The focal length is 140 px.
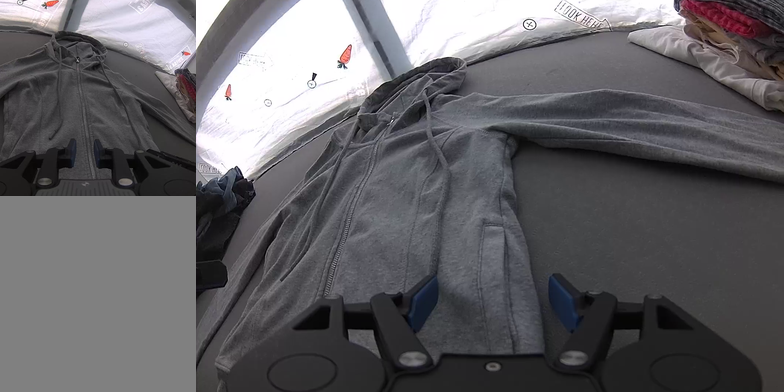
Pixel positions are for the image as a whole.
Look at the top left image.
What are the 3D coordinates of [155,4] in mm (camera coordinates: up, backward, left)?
(458, -507, -288)

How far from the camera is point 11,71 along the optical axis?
30.0 cm

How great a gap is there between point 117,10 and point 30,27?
0.40 metres

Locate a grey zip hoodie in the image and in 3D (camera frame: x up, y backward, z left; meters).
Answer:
(67,97), at (0.001, -0.321, 0.073)

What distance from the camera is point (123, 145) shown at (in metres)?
0.29

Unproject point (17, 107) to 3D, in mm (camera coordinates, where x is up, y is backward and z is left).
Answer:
(-16, -240, 160)

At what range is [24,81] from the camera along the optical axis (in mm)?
272

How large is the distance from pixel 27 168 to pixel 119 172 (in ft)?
0.18

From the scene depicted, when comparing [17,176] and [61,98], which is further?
[61,98]

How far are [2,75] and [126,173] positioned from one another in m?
0.34

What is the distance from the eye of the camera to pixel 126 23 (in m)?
0.59

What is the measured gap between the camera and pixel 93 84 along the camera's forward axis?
39.5 cm

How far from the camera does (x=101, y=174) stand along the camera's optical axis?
0.22 m

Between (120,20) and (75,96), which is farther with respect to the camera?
(120,20)

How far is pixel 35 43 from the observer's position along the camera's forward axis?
1.487 feet

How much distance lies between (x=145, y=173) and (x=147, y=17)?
2.331ft

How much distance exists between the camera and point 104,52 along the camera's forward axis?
22.01 inches

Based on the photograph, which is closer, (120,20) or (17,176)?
(17,176)
